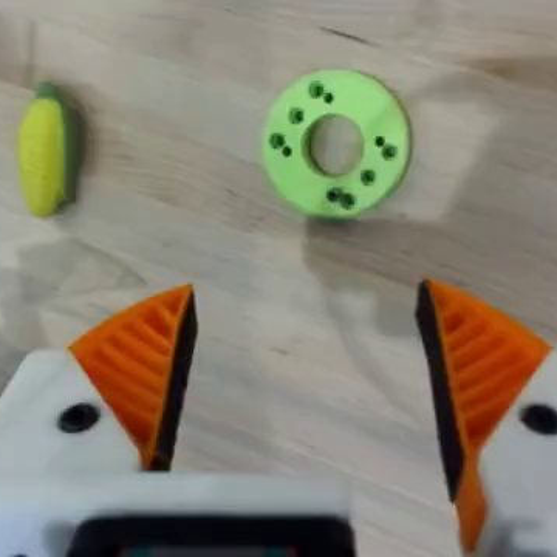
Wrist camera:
Estimate the green disc's real width, not how big it looks in the image. Answer: roughly 88 mm
What's the depth to the green disc? Answer: roughly 333 mm
